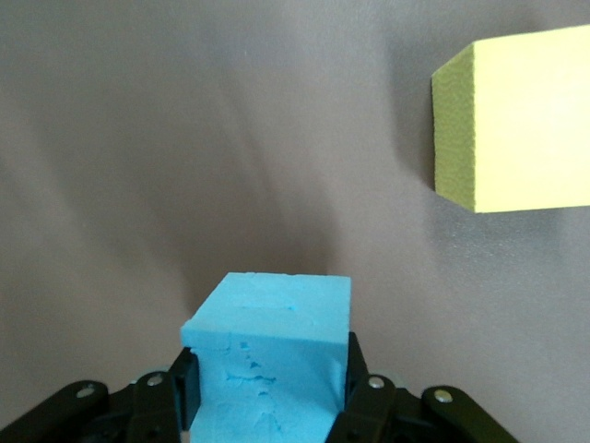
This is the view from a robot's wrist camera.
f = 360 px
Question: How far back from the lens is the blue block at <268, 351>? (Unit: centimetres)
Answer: 12.6

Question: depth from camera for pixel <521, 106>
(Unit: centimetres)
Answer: 12.1

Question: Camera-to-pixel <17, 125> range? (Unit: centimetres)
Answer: 20.8

